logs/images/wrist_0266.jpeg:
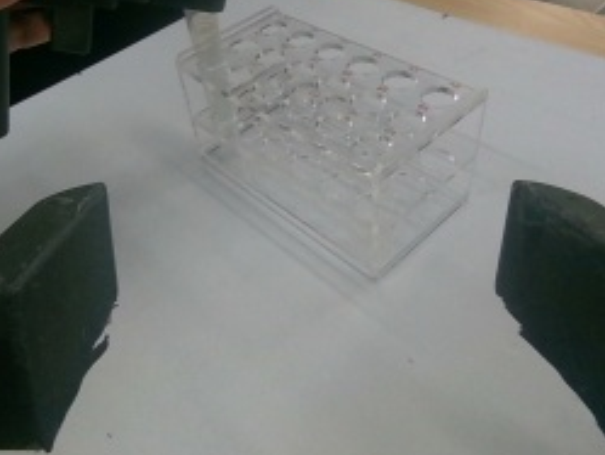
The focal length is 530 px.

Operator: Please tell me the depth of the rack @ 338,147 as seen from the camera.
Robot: 241 millimeters
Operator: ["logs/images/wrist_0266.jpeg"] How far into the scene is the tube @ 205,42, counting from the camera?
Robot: 280 millimeters
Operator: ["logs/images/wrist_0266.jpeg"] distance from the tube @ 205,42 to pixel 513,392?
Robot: 226 millimeters
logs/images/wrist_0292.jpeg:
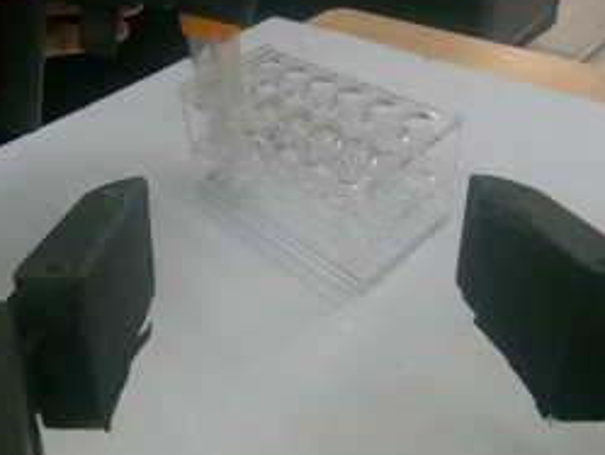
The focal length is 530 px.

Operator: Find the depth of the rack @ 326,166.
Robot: 263 millimeters
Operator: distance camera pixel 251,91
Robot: 320 millimeters
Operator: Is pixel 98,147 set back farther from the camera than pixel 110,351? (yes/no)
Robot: yes
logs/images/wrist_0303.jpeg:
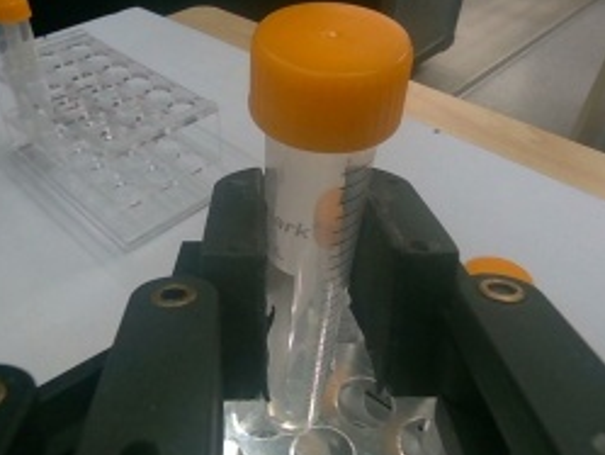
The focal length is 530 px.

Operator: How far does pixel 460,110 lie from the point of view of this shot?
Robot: 517 millimeters
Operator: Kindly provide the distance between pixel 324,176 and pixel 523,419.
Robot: 38 millimeters
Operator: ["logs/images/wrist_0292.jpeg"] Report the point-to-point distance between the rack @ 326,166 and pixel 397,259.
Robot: 75 millimeters
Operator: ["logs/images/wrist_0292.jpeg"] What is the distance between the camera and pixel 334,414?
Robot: 240 millimeters
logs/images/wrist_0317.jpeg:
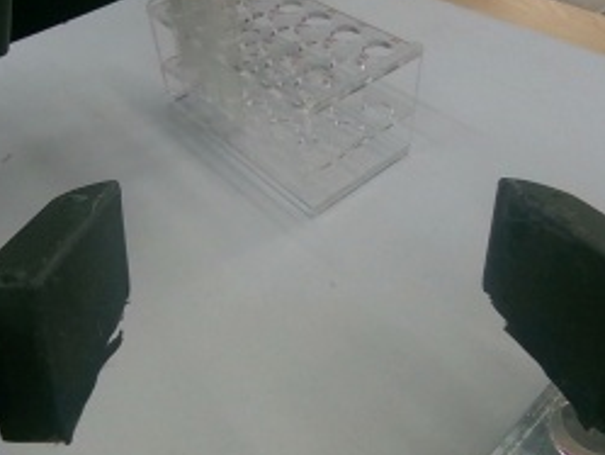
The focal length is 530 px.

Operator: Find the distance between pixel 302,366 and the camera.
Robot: 236 millimeters
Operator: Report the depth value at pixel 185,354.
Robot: 241 millimeters
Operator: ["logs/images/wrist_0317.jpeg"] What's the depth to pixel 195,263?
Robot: 276 millimeters
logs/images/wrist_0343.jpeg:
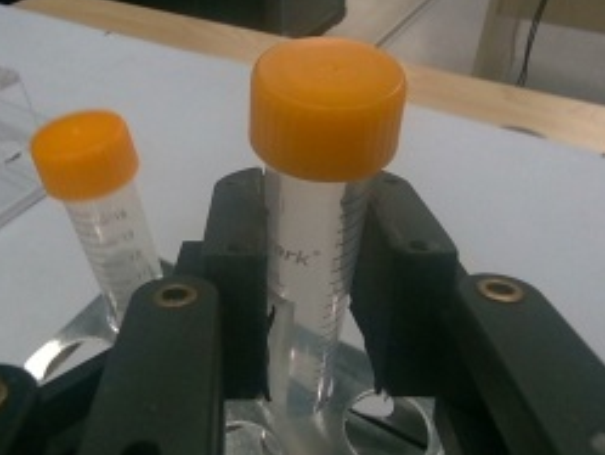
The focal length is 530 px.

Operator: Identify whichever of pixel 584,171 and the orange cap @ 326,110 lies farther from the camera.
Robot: pixel 584,171
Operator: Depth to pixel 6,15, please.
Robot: 491 millimeters
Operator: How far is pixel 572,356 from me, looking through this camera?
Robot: 62 millimeters
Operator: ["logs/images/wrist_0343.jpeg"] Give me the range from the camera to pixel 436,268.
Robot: 78 millimeters
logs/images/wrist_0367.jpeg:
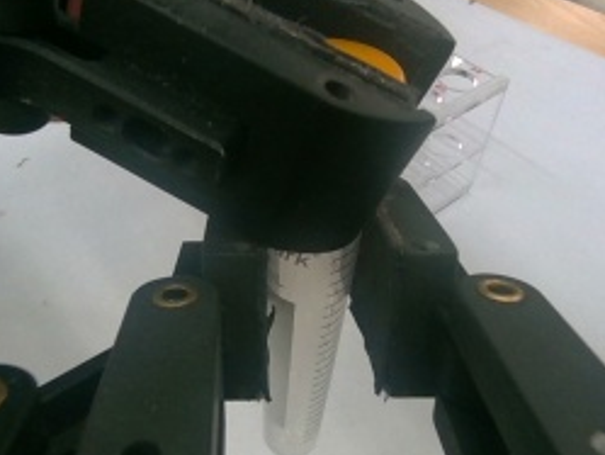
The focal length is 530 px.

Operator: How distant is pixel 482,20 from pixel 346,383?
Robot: 325 millimeters
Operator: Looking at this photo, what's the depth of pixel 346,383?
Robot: 225 millimeters
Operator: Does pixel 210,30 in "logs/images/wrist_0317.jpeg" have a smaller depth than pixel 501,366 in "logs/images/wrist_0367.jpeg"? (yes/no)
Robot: no
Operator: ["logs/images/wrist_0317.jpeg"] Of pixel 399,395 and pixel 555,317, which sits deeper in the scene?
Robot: pixel 399,395
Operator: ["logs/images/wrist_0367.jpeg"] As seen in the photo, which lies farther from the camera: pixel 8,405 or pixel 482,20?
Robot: pixel 482,20
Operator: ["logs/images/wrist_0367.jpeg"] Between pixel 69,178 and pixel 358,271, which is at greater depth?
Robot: pixel 69,178
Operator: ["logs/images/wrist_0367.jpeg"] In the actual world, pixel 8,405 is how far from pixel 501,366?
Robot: 54 millimeters
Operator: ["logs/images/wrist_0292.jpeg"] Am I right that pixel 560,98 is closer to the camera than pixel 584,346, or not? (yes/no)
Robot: no
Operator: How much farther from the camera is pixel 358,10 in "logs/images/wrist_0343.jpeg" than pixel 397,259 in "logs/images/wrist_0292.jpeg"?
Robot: 2088 millimeters
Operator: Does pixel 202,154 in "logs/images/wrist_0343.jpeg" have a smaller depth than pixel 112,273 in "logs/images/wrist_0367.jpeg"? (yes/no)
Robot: no
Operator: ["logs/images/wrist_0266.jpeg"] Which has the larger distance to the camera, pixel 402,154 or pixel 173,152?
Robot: pixel 173,152
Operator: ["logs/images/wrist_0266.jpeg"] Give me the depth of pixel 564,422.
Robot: 220 millimeters
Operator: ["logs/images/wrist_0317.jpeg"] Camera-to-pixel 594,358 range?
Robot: 80 millimeters
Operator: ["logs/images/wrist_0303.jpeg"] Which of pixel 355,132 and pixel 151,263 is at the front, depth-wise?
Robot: pixel 355,132
